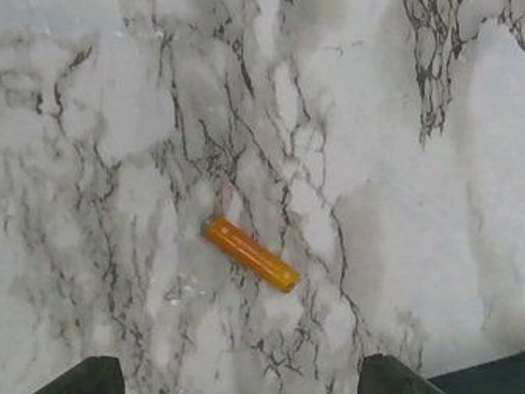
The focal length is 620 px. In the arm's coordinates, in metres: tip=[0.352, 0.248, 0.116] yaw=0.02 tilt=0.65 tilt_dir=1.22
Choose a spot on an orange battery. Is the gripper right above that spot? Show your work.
Orange battery: pixel (221, 233)
Going straight down, the gripper lands at: (180, 273)
Gap right in the image ~ 0.014 m
Gap up in the image ~ 0.017 m
Image right, in the arm's axes = (cos(yaw), sin(yaw)) = (cos(0.02), sin(0.02)) = (1.000, 0.020)
Image up, in the arm's axes = (-sin(yaw), cos(yaw)) = (-0.020, 1.000)
Move = gap right * image right + gap up * image up = 0.014 * (1.000, 0.020) + 0.017 * (-0.020, 1.000) = (0.014, 0.017) m
New position = tip + move = (0.352, 0.248) + (0.014, 0.017) = (0.366, 0.265) m
Distance to move = sqrt(0.014**2 + 0.017**2) = 0.022 m
Lined up (within 0.02 m)? 0.022 >= 0.02, so no
